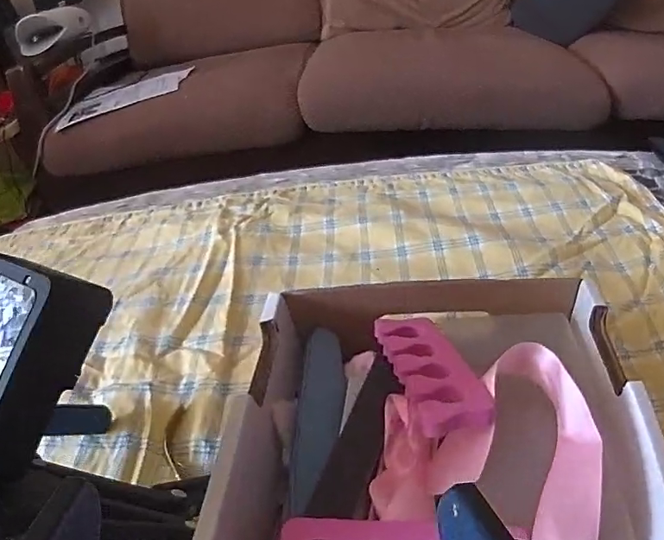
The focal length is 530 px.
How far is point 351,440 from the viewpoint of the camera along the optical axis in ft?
0.736

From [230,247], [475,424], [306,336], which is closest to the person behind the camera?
[475,424]

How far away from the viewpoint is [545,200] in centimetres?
45.0

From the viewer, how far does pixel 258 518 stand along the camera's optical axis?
20.0 cm

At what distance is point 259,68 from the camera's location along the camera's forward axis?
1.108m

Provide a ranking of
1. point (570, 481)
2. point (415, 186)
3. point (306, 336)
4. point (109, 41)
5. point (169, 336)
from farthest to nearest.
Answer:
point (109, 41) > point (415, 186) > point (169, 336) > point (306, 336) > point (570, 481)

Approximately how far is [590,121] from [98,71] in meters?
1.232

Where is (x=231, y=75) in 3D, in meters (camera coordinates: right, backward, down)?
(-0.206, -1.092, -0.428)

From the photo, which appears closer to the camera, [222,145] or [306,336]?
[306,336]

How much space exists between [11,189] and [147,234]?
956 mm

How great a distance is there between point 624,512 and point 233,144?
3.179 ft

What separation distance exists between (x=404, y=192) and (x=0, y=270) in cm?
38.4

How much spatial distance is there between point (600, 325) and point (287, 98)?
2.862 feet

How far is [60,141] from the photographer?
102.7 centimetres

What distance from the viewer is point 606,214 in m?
0.420

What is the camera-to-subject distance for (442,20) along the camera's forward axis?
1.267m

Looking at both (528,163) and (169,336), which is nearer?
(169,336)

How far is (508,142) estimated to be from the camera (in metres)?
0.976

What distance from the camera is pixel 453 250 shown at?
405mm

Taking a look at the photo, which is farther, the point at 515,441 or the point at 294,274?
the point at 294,274

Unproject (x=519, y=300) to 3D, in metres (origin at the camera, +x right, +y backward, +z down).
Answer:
(0.101, -0.273, 0.014)

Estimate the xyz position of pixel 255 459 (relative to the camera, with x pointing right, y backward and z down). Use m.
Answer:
(-0.032, -0.211, 0.079)

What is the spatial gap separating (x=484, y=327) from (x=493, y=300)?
0.017 meters
